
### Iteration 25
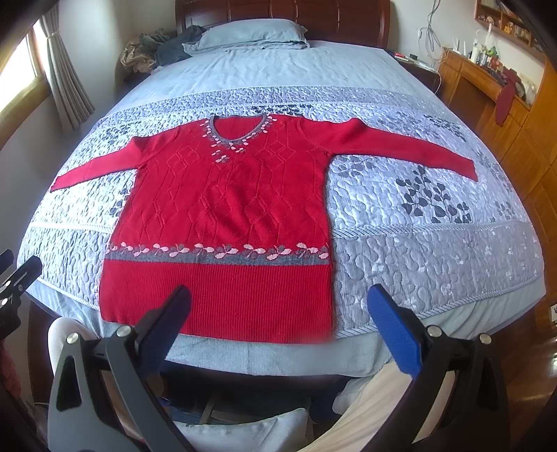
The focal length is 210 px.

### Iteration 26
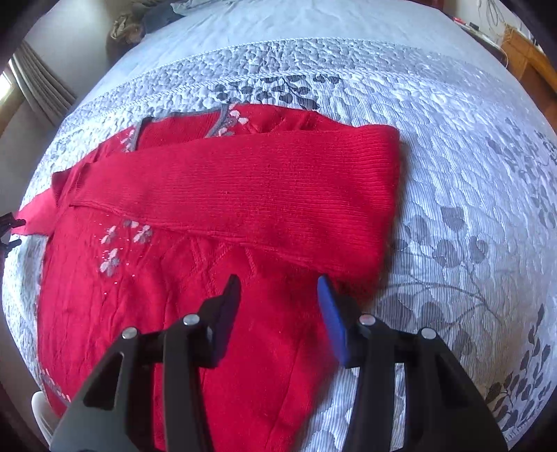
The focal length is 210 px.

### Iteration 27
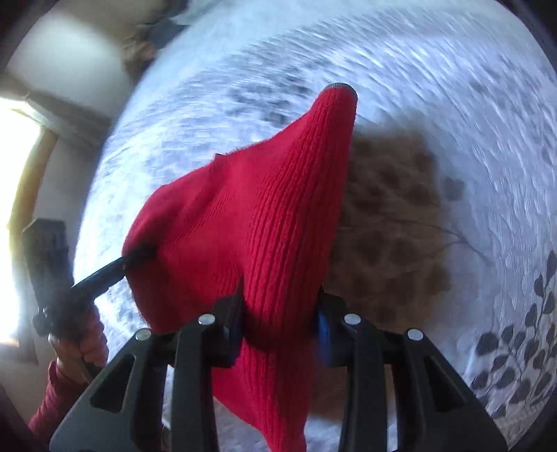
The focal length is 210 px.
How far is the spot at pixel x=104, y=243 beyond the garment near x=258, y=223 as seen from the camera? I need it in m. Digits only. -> 0.335
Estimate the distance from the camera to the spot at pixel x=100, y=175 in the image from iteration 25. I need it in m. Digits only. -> 0.430
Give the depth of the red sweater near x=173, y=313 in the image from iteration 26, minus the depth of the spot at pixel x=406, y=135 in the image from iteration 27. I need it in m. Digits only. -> -0.028
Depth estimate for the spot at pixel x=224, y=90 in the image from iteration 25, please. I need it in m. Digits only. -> 0.685
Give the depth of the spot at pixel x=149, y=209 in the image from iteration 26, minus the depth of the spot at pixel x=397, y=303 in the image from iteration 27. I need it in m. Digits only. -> 0.043
